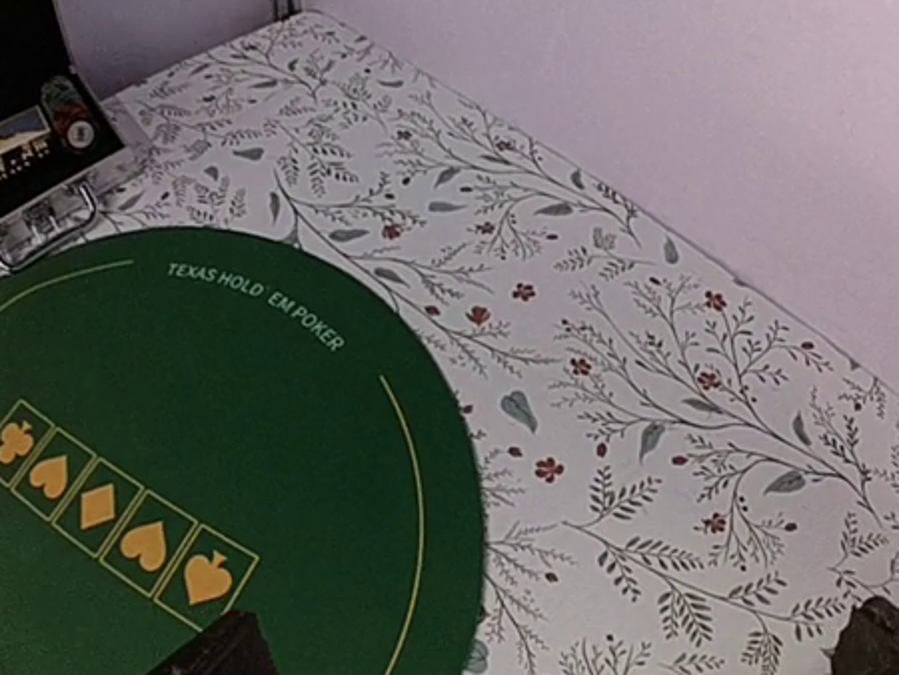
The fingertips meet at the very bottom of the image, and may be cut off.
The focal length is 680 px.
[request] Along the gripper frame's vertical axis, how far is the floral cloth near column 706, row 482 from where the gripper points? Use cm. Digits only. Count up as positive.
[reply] -18.9
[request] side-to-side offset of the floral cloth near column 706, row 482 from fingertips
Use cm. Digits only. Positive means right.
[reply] +10.0
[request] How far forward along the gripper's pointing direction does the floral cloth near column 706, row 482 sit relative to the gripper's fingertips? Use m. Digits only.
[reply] 0.261
